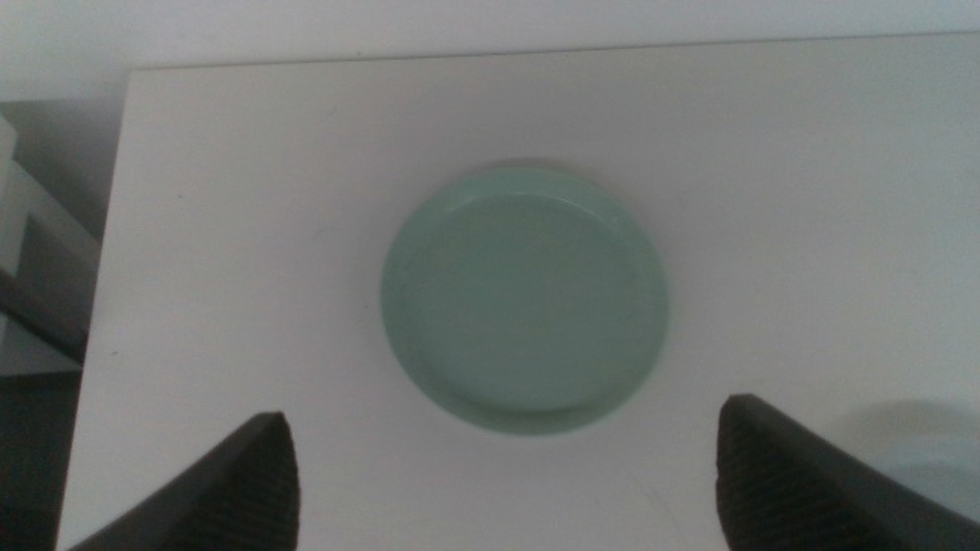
What lateral offset do the fingertips have to make up to be aligned with the mint green bowl at pixel column 524, row 297 (centimetres)? Leave out the unit. Count right as positive.
Answer:
1.9
